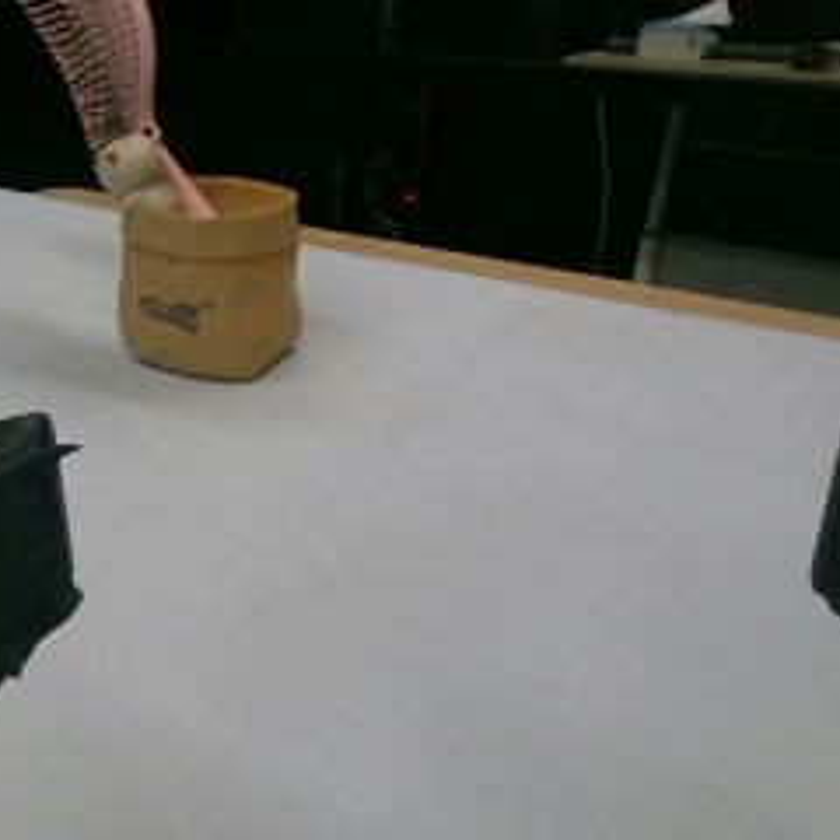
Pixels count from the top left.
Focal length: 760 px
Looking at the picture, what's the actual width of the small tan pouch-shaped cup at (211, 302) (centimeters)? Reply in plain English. Edge to edge, the small tan pouch-shaped cup at (211, 302) spans 7.5 centimeters.
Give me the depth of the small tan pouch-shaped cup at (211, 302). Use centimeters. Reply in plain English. The small tan pouch-shaped cup at (211, 302) is at a depth of 32.4 centimeters.
